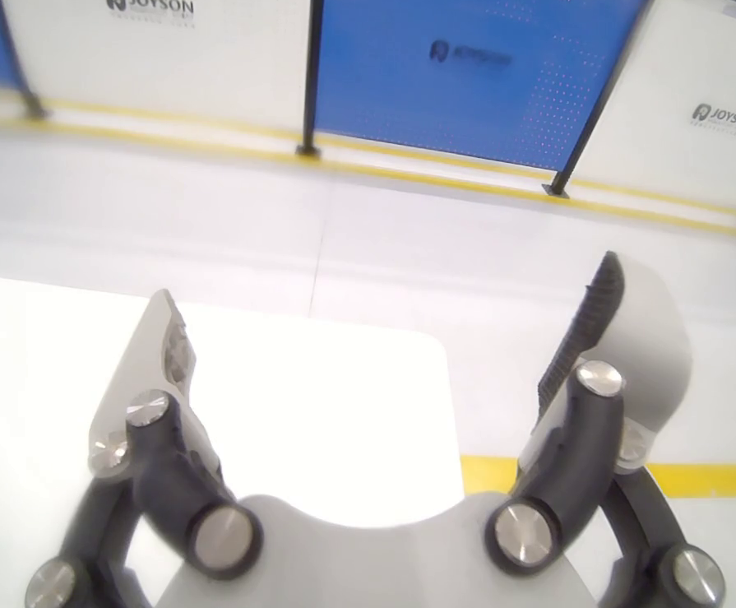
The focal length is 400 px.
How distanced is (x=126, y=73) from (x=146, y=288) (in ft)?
4.325

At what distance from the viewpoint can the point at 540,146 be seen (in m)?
2.067

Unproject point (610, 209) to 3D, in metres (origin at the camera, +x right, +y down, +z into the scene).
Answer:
(1.336, -0.517, 2.083)

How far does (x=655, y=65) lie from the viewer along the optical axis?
1.748 meters

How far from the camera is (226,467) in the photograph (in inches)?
14.26

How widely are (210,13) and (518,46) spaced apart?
4.672ft

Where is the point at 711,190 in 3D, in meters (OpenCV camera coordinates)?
(2.120, -0.688, 2.233)

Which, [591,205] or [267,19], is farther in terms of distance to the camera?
[591,205]

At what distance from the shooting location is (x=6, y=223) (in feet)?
4.697

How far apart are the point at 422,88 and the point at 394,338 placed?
178.2 cm

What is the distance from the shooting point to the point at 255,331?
0.468 m

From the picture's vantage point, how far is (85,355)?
16.55 inches

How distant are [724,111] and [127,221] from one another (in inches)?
116.35

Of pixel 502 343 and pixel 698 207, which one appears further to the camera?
pixel 698 207

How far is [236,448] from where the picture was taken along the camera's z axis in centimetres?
37.5

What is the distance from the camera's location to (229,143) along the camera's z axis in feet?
6.504

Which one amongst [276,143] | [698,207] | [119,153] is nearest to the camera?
[119,153]

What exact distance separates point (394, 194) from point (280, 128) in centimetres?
74.2

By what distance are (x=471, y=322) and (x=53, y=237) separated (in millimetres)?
1530

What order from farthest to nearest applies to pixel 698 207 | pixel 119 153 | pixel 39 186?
pixel 698 207
pixel 119 153
pixel 39 186

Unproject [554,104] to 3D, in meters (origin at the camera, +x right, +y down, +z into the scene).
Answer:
(0.951, -1.021, 1.897)

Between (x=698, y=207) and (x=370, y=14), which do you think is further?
(x=698, y=207)

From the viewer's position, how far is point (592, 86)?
1.831 m
